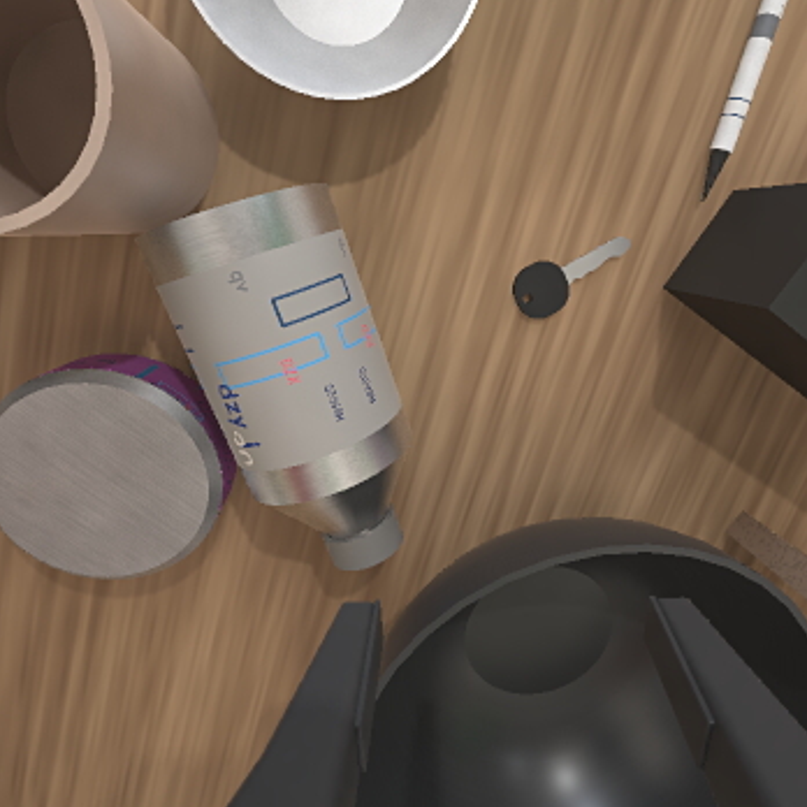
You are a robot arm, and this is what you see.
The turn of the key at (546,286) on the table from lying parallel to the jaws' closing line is 27°.
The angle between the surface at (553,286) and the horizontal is 0°.
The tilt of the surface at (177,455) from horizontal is 0°.
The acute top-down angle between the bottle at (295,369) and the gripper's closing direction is 74°.
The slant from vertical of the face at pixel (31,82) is 90°.
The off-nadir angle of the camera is 17°.
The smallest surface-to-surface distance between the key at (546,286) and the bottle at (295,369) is 6 cm.
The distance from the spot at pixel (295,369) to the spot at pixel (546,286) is 12 cm.
